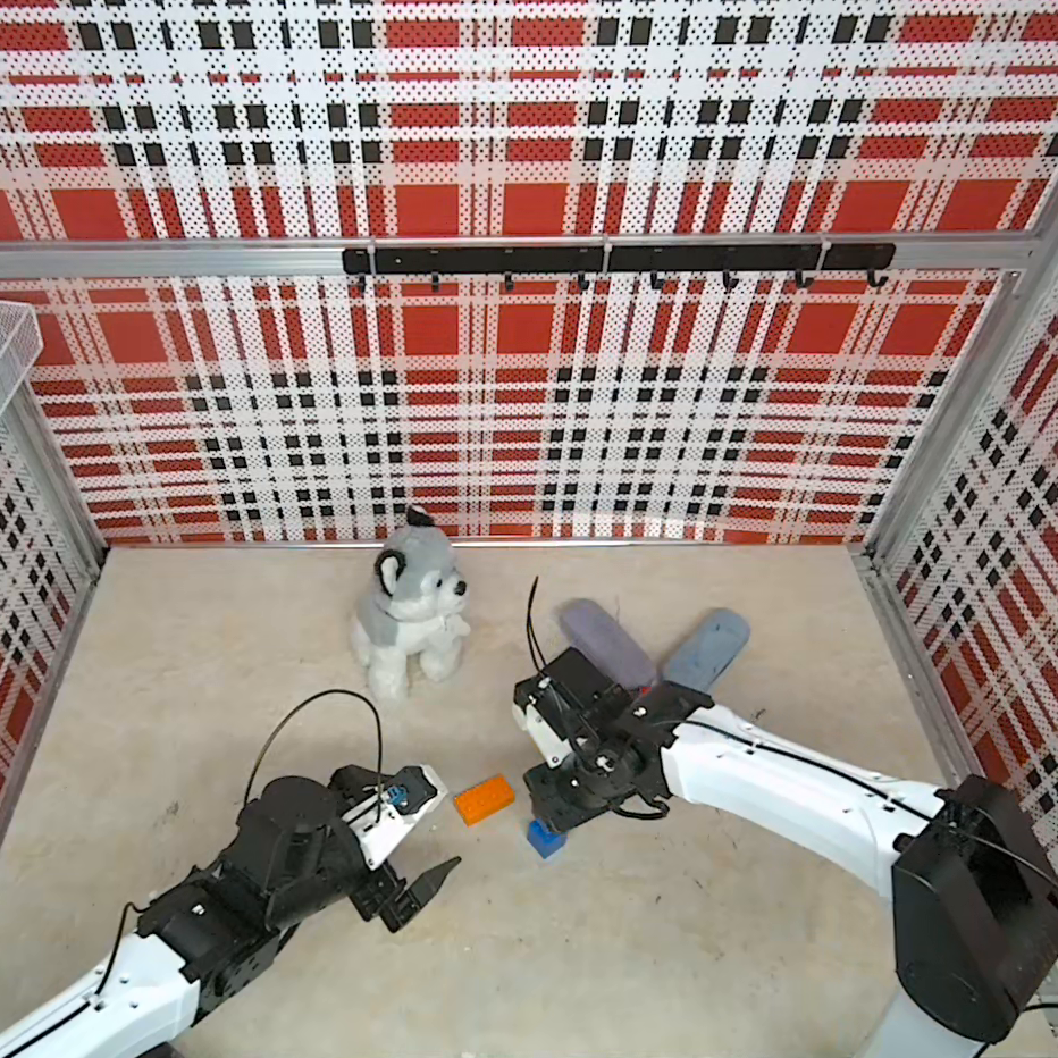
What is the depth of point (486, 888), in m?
0.91
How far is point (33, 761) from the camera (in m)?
1.02
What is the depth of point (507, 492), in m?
1.24
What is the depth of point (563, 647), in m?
1.12
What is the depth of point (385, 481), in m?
1.21
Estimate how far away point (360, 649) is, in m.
1.08
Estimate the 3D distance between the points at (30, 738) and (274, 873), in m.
0.64
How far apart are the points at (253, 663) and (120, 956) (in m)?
0.58
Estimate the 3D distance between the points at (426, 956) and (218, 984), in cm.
33.0
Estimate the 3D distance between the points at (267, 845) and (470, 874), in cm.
38.4
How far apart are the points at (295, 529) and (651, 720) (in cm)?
78.6
